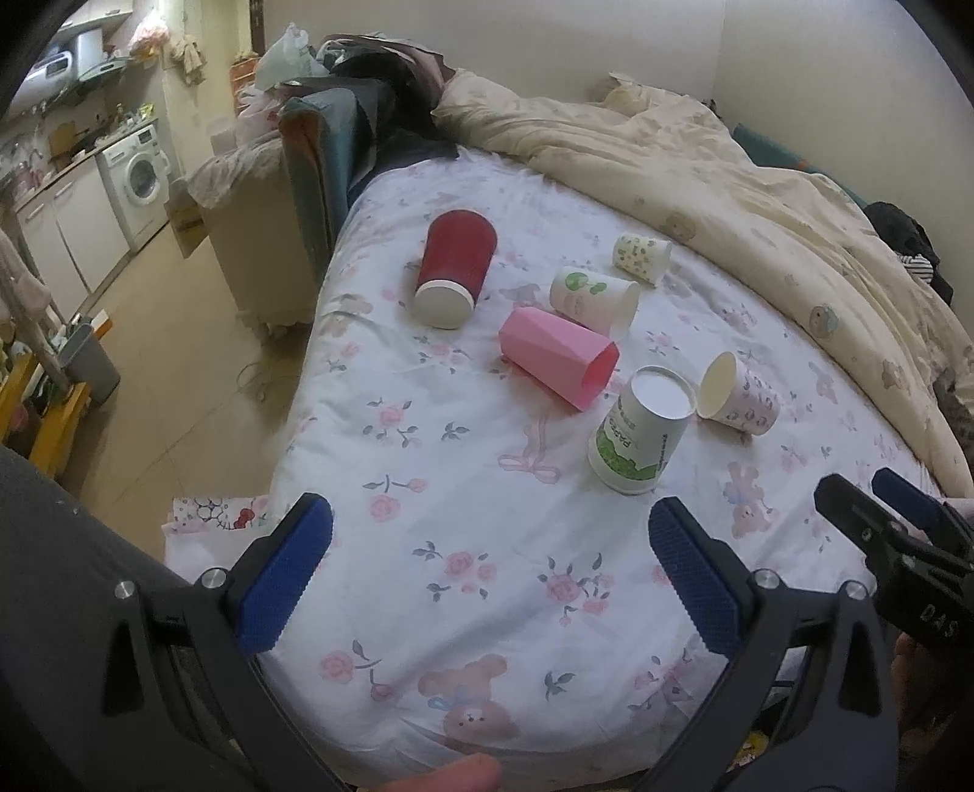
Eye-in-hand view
Does the red cup at 453,268 have a width above 90 millimeters?
no

To get to the red cup at 453,268, must the small patterned cup at 641,259 move right or left in the picture?
left

With respect to the small patterned cup at 641,259, where is the pink cup at 557,357 in depth from the camera: farther or closer?
closer

The spot occupied by the pink cup at 557,357 is where the red cup at 453,268 needs to end up; what move in the camera's left/right, up/down and forward/back directions gets it there? (Unit: millimetres)
90 to the right, 94 down, 58 back

